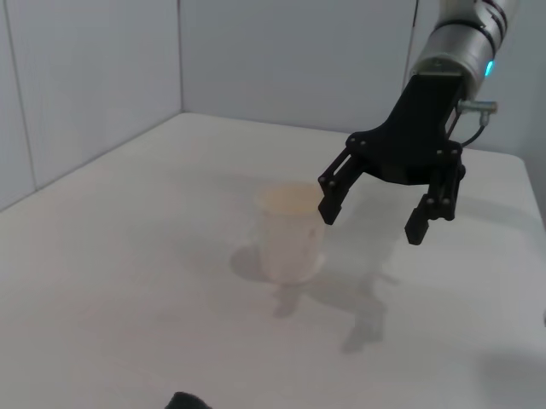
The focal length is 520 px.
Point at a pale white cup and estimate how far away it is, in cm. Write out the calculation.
Position in the image: (291, 232)
Endpoints: (289, 183), (293, 284)
Apparent size = sqrt((293 - 289)^2 + (284 - 183)^2) = 101 px
True size ≈ 9.6 cm
Depth = focal length * true size / apparent size = 520 * 9.6 / 101 = 49.4 cm
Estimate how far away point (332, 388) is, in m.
0.377
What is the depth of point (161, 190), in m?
0.658
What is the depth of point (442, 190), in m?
0.376
